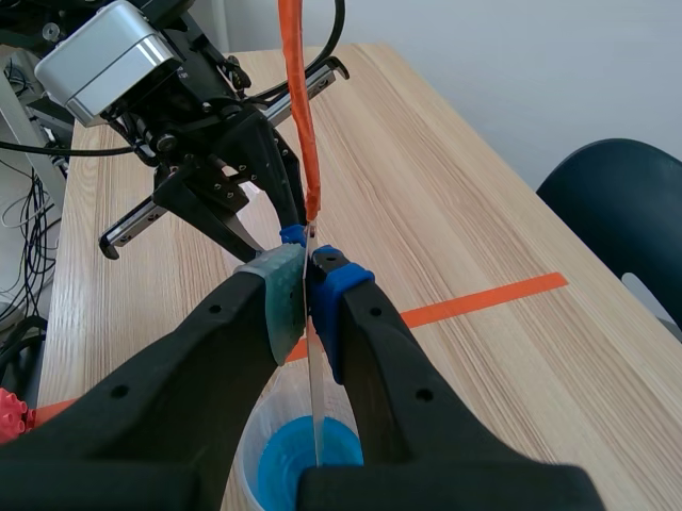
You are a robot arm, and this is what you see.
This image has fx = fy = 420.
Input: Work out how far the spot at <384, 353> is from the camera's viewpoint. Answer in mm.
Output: 76 millimetres.
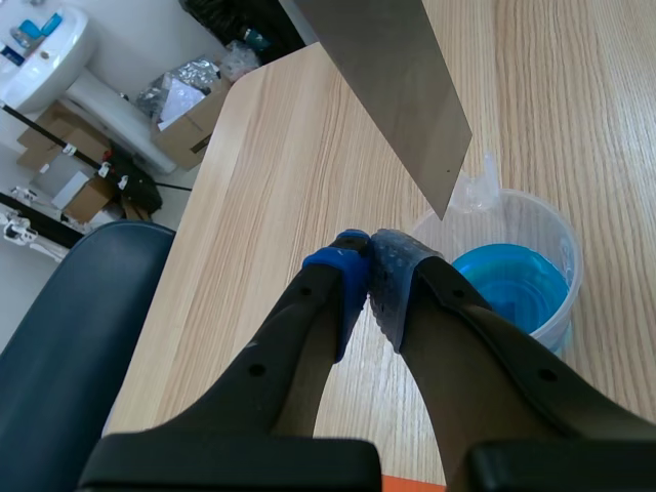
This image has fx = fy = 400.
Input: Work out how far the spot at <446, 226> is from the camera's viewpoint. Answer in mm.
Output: 246 millimetres.
